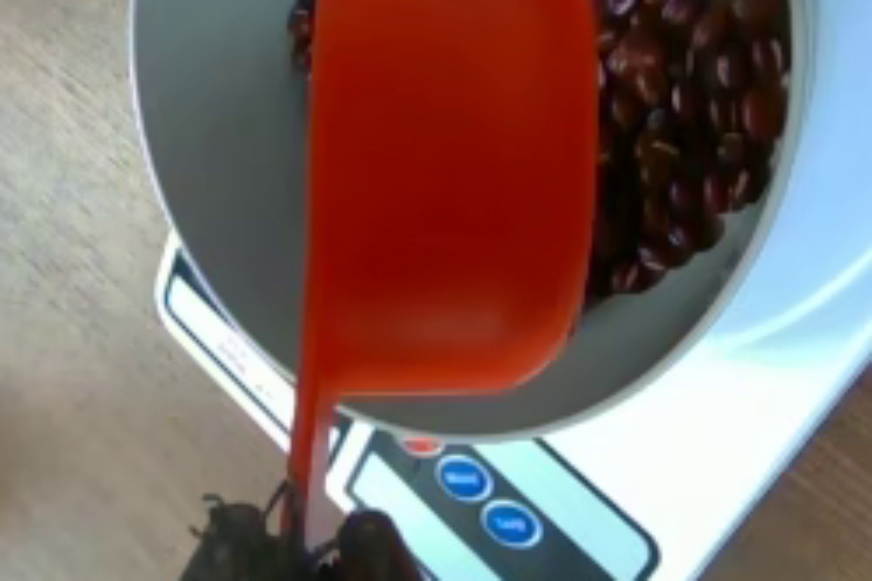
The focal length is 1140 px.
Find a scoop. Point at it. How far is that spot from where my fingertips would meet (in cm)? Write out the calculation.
Where the fingertips would meet: at (320, 567), depth ≈ 9.5 cm
Scoop: at (453, 50), depth ≈ 10.0 cm
Forward = object depth - fingertip depth = 10.0 - 9.5 = 0.5 cm
Right of the fingertips ≈ 1.2 cm
Down from the fingertips ≈ -4.4 cm
Straight-line distance = √(forward² + right² + down²) = √(0.5² + 1.2² + (-4.4)²) = 4.6 cm
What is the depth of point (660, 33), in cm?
18.8
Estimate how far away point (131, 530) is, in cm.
36.3
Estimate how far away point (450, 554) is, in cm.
26.4
